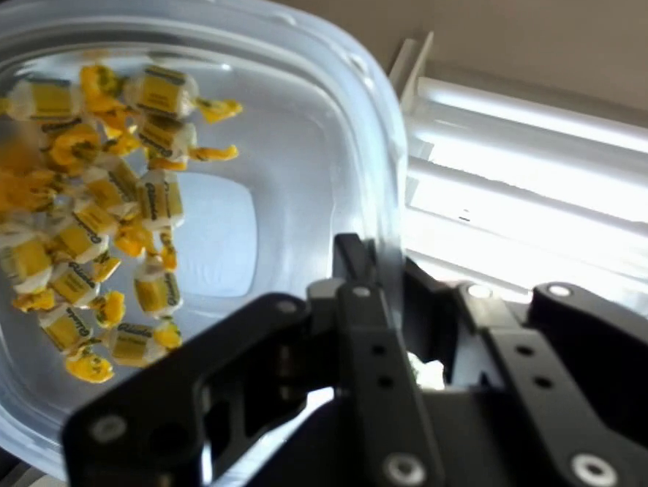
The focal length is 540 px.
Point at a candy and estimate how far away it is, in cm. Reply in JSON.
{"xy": [162, 90], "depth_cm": 18.7}
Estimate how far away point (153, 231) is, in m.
0.21
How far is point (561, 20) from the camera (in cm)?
80.3
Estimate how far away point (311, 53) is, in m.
0.17
